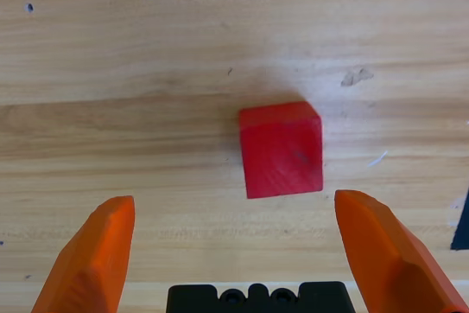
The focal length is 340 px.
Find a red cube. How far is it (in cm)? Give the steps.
Position in the image: (281, 136)
Edges: (242, 154), (321, 145)
Apparent size = sqrt((321 - 242)^2 + (154 - 145)^2) = 80 px
Physical size: about 3.9 cm
Depth = focal length * physical size / apparent size = 340 * 3.9 / 80 = 16.6 cm
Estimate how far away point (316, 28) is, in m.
0.181
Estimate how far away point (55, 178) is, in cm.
22.8
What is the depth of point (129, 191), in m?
0.229
